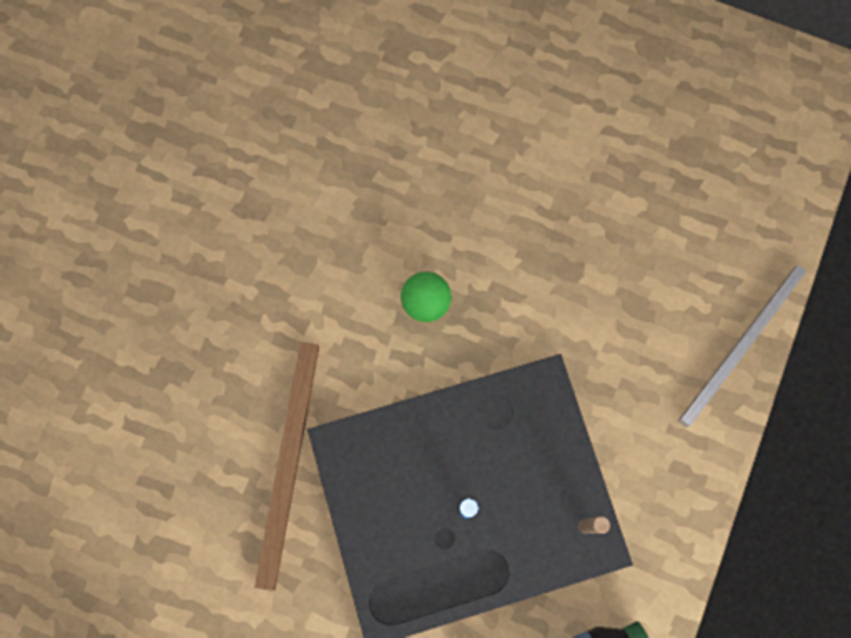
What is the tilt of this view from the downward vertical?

13°

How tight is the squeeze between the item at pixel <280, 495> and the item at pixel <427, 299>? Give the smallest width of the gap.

8 centimeters

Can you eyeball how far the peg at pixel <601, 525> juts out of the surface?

7 centimeters

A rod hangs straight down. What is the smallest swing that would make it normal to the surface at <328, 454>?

0°

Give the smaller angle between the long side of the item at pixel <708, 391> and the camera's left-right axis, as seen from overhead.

51°

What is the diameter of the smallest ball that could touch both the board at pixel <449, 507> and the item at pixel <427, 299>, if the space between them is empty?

6 centimeters

